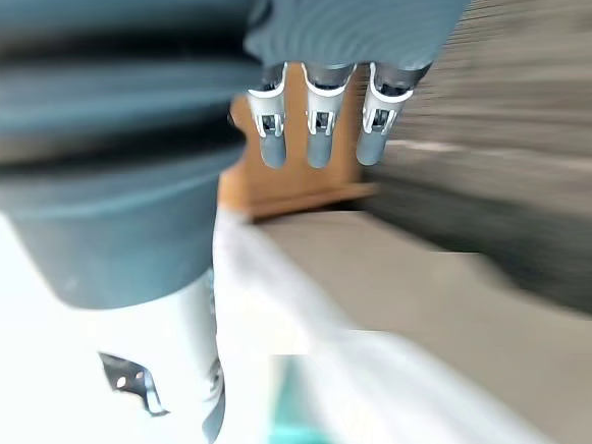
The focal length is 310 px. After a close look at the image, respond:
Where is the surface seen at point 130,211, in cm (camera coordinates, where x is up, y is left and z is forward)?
(0.2, 3.6, 6.8)

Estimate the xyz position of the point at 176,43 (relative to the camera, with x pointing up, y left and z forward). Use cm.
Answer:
(2.9, 1.9, 5.2)

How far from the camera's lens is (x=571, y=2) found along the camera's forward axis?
0.47 m

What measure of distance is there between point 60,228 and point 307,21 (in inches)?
2.64

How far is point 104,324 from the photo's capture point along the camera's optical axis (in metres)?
0.10

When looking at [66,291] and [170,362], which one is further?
[170,362]

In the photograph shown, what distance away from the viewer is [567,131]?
0.50 metres

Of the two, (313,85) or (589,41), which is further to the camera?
(589,41)

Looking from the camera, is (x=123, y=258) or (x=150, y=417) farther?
(x=150, y=417)

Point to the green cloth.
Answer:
[286,421]

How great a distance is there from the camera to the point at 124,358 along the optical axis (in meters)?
0.12

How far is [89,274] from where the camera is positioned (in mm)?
76

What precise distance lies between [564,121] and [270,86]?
594mm

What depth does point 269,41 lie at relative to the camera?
0.06 m

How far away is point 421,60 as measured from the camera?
0.08 meters

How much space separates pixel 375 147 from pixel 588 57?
0.55m

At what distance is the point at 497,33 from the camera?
56.5 cm

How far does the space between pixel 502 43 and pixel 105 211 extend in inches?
28.32
